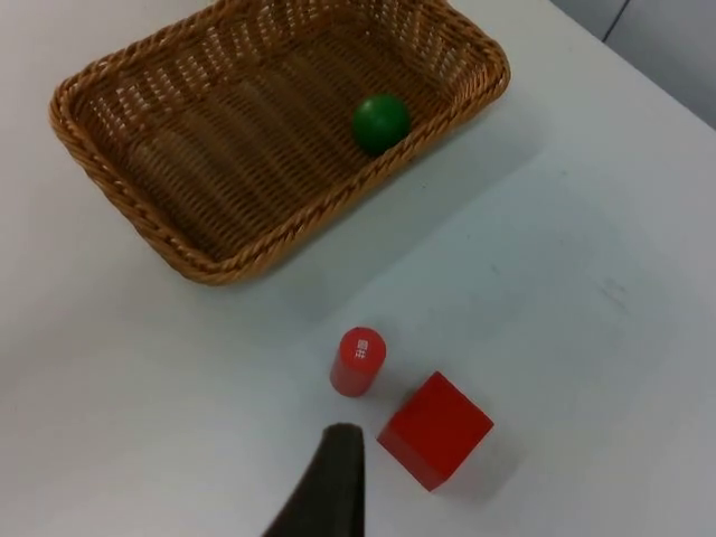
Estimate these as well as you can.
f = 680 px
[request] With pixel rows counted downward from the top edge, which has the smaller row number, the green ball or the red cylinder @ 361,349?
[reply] The green ball.
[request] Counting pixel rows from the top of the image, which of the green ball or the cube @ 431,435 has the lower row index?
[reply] The green ball.
